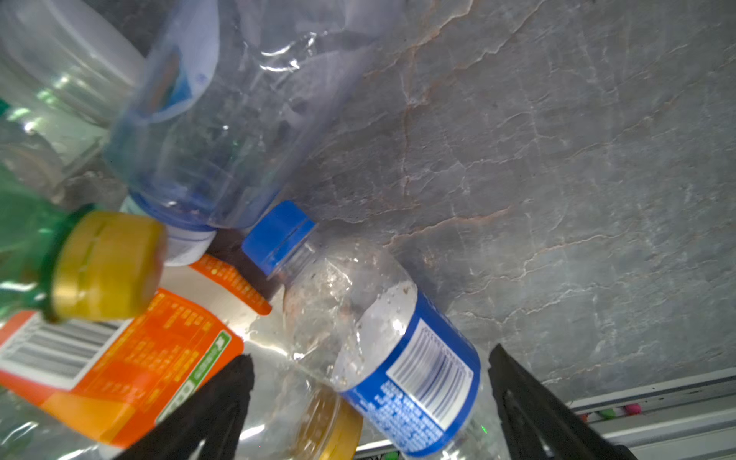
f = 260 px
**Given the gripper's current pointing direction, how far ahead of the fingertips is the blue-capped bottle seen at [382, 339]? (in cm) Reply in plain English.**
The forward distance from the fingertips along the tool axis to the blue-capped bottle seen at [382, 339] is 1.1 cm.

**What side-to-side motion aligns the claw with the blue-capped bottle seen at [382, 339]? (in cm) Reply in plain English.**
I need to move sideways to line up with the blue-capped bottle seen at [382, 339], and the move is 0.5 cm to the right.

